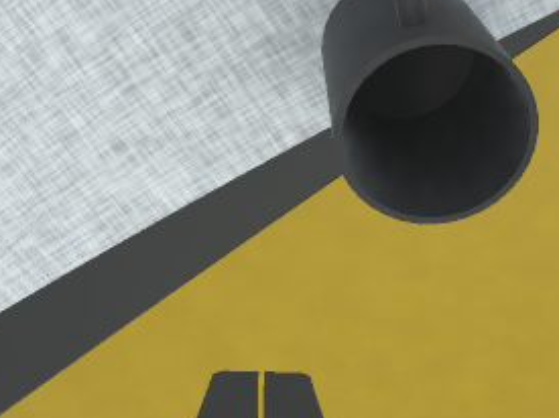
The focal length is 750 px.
camera to the mug at (421,100) distance pls
[millimeters] Answer in a sentence. Answer: Seen from the camera, the mug at (421,100) lies at a depth of 335 mm.
Which object lies further away from the lens, the spot at (9,147) or the spot at (373,264)? Answer in a sentence. Answer: From the camera's viewpoint, the farther of the spot at (9,147) and the spot at (373,264) is the spot at (373,264).
Could you estimate how far the spot at (114,382) is from the camera? [millimeters] Answer in a sentence. Answer: Measured from the camera, the spot at (114,382) is 1667 mm away.
What distance is the spot at (114,102) from the camera at? [millimeters] Answer in a sentence. Answer: The distance between the lens and the spot at (114,102) is 341 mm.
Please tell me the depth of the spot at (499,236) as seen from the camera. [millimeters] Answer in a sentence. Answer: The spot at (499,236) has a depth from the camera of 1452 mm.
How much distance separates the camera from the spot at (401,112)? [millimeters] Answer in a sentence. Answer: The spot at (401,112) appears at a camera distance of 339 mm.
